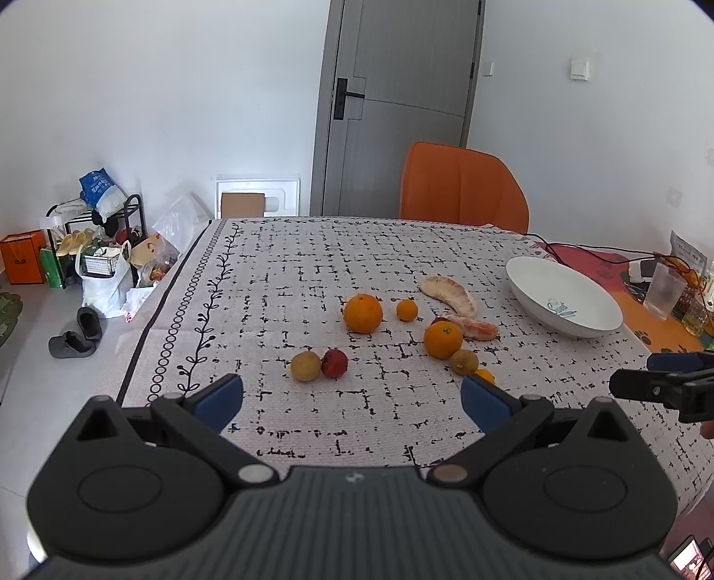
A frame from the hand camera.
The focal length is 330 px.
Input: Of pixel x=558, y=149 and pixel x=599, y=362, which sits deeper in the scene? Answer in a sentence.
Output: Ranking pixel x=558, y=149 and pixel x=599, y=362 by depth, the farther comes out as pixel x=558, y=149.
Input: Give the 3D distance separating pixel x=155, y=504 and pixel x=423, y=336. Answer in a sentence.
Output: The estimated distance from pixel x=423, y=336 to pixel x=155, y=504 is 0.309 meters.
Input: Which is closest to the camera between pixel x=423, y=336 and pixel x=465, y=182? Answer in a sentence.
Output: Of pixel x=423, y=336 and pixel x=465, y=182, nearest the camera position is pixel x=423, y=336.
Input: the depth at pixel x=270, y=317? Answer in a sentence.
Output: The range from the camera to pixel x=270, y=317 is 0.352 meters.
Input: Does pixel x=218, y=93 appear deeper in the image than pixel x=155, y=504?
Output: Yes
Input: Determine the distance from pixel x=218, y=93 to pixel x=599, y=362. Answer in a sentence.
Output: Between pixel x=218, y=93 and pixel x=599, y=362, the distance is 1.874 meters.
